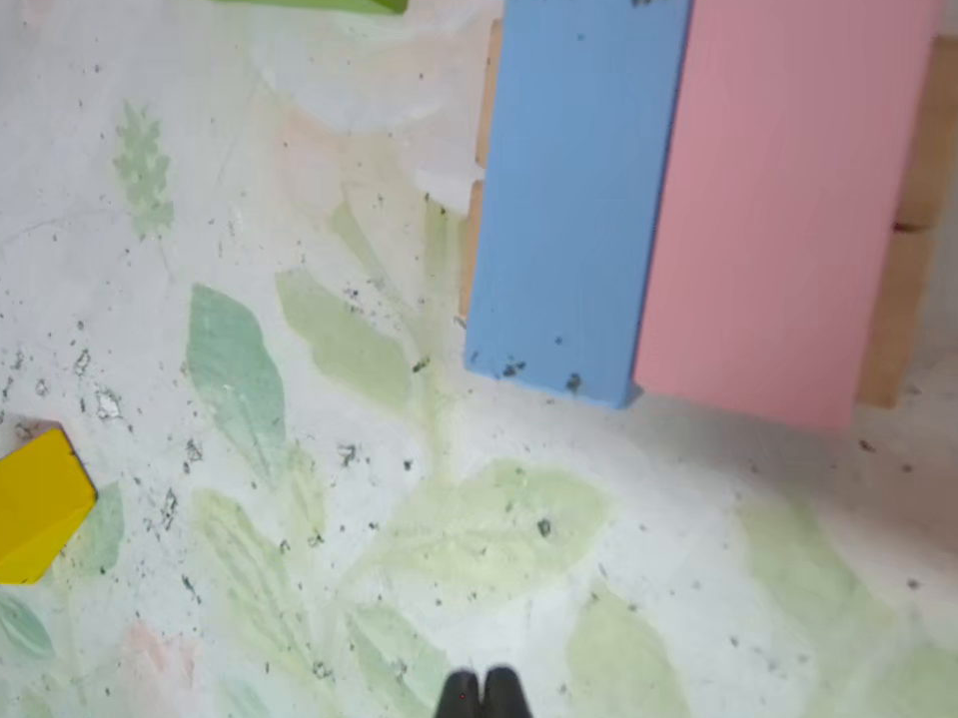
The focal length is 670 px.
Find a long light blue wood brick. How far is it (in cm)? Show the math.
Location: (594, 28)
Opposite edges: (488, 165), (660, 190)
Size in the image = sqrt((660 - 488)^2 + (190 - 165)^2) = 174 px
Real size ≈ 2.7 cm
Depth = focal length * real size / size in the image = 670 * 2.7 / 174 = 10.4 cm
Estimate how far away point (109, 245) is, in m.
0.20
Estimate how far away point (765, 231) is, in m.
0.09
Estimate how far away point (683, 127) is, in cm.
9.5
